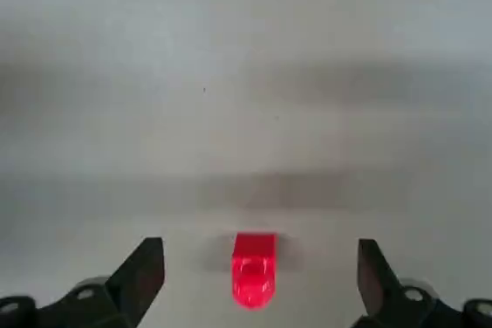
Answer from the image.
From this photo, how wide is the red block at <253, 264>? In centimetres, please. Roughly is fine. Number only. Answer: 3
In the real world, how long is the red block at <253, 264>? In centimetres, please. Roughly is fine. Number only. Answer: 6
